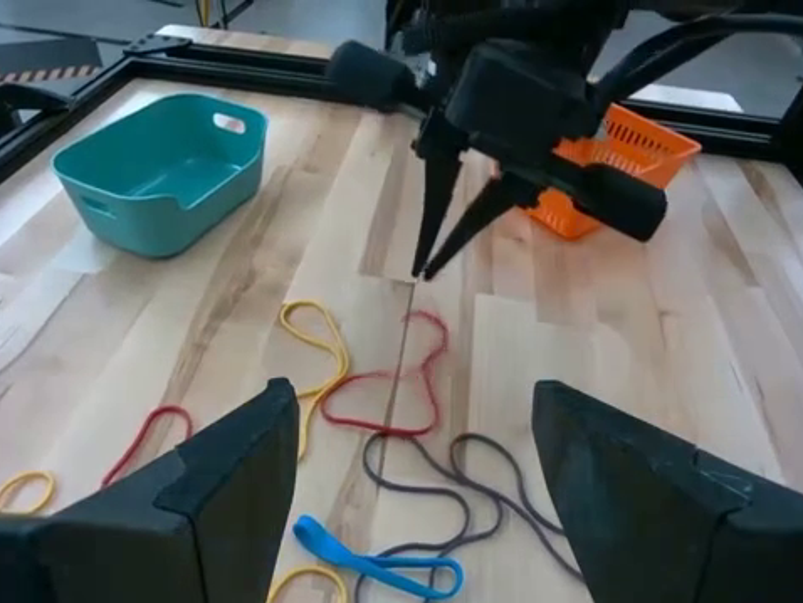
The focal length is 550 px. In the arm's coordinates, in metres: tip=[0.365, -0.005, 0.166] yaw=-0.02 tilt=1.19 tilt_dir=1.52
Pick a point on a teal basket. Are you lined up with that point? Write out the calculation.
Teal basket: pixel (160, 173)
Going straight down, the gripper lands: below the picture
Gap right in the picture ≈ -0.182 m
Gap up in the picture ≈ 0.362 m
Picture right, in the arm's axes = (cos(yaw), sin(yaw)) = (cos(-0.02), sin(-0.02)) = (1.000, -0.020)
Picture up, in the arm's axes = (-sin(yaw), cos(yaw)) = (0.020, 1.000)
Move = gap right × picture right + gap up × picture up = -0.182 × (1.000, -0.020) + 0.362 × (0.020, 1.000) = (-0.175, 0.366) m
Target = tip + move = (0.365, -0.005) + (-0.175, 0.366) = (0.190, 0.361) m
Length of the move = √((-0.175)² + 0.366²) = 0.406 m
Lined up (within 0.02 m)? 0.406 ≥ 0.02, so no
